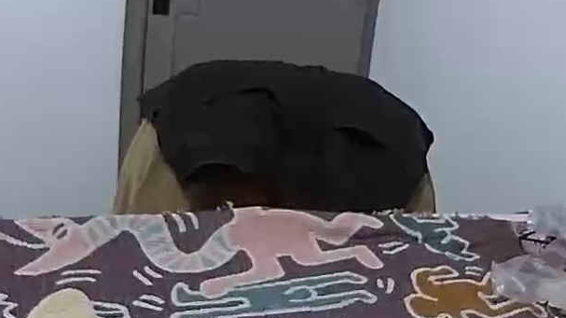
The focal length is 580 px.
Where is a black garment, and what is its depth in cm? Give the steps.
Position in the image: (330, 141)
Edges: (142, 112), (425, 155)
Span in the image = sqrt((425 - 142)^2 + (155 - 112)^2) = 286 px
True span: about 47.8 cm
Distance = focal length * true span / span in the image = 580 * 47.8 / 286 = 96.9 cm
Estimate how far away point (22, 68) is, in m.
1.680
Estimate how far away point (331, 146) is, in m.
0.923
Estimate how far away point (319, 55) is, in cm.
200.6
